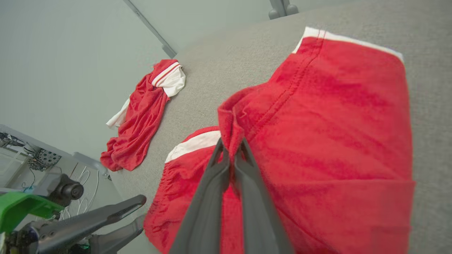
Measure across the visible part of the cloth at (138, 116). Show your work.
Real size ≈ 26.4 cm
Opposite edges: (110, 169), (170, 59)
Size in pixels = sqrt((170 - 110)^2 + (169 - 59)^2) = 125 px
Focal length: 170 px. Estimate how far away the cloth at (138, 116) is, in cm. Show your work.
Distance = focal length * real size / size in pixels = 170 * 26.4 / 125 = 35.9 cm
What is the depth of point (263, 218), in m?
0.06
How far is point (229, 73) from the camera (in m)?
0.29
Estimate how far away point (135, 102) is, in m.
0.40
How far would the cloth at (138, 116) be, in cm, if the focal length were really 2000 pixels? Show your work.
Distance = focal length * real size / size in pixels = 2000 * 26.4 / 125 = 422.4 cm
